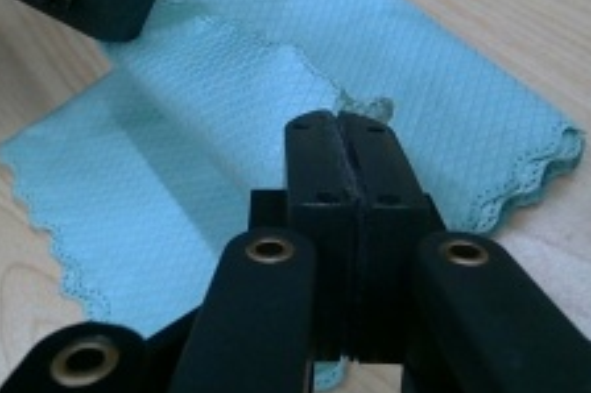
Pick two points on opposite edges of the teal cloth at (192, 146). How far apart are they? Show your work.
Physical size ≈ 14.5 cm
Opposite edges: (21, 198), (483, 58)
Size in pixels = sqrt((483 - 21)^2 + (198 - 58)^2) = 483 px
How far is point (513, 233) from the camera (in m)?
0.141
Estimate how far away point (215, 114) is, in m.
0.138
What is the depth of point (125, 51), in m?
0.161
